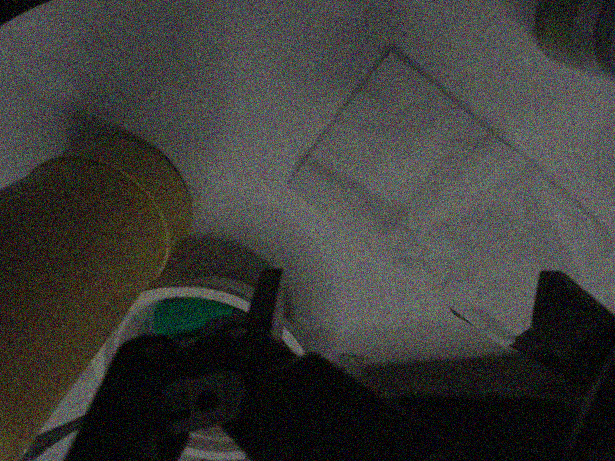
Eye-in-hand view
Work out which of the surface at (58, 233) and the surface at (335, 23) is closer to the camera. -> surface at (58, 233)
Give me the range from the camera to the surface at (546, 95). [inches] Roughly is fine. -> 11
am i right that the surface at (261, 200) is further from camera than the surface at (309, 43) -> yes
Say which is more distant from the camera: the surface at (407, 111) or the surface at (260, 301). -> surface at (407, 111)
